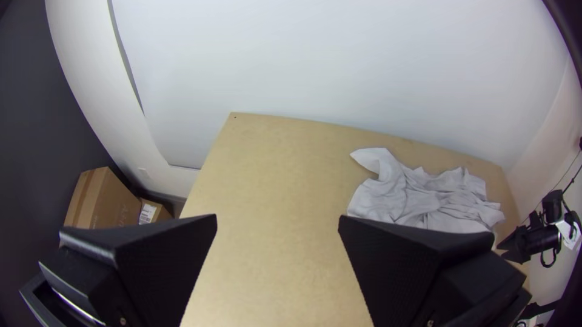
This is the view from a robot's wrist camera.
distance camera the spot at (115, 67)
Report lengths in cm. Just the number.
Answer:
56.3
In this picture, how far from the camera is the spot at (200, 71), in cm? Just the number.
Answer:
56.3
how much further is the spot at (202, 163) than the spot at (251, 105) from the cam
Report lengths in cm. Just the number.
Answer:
29.7
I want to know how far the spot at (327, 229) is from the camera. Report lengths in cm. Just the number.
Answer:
41.9
